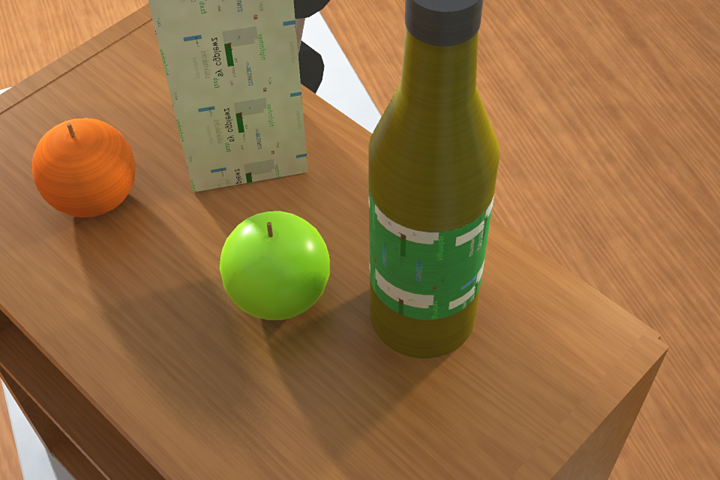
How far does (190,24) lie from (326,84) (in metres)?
0.741

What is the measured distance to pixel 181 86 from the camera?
1.788ft

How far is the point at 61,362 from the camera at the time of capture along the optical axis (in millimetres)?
546

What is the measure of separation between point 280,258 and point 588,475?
0.240 m

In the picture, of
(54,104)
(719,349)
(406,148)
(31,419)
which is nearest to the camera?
(406,148)

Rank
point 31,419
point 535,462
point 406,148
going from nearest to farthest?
point 406,148, point 535,462, point 31,419

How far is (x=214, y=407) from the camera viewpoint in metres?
0.528

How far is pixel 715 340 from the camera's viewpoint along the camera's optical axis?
6.113 ft

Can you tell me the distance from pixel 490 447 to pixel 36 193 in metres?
0.321

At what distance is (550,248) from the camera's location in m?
1.997

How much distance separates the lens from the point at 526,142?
2169 millimetres

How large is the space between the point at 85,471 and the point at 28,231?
39.7 cm

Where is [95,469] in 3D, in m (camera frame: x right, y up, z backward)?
(-0.248, -0.215, -0.926)

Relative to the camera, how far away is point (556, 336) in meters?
0.551

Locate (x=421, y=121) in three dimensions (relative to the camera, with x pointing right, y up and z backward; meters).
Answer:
(0.026, 0.050, -0.413)

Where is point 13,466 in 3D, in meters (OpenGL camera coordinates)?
(-0.608, -0.396, -1.732)

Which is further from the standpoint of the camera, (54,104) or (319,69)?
(319,69)

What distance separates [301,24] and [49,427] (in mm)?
464

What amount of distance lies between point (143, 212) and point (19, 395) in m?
0.330

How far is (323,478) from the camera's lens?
0.503 metres

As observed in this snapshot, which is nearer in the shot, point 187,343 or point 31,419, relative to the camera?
point 187,343

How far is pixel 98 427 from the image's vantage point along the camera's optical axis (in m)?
0.736
